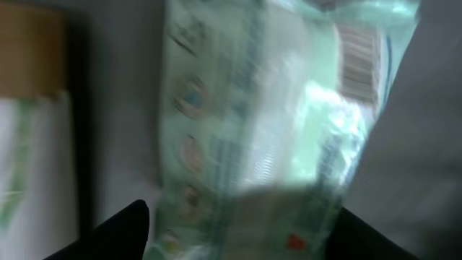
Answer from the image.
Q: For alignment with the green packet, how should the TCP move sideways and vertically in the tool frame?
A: About 15 millimetres right and 60 millimetres up.
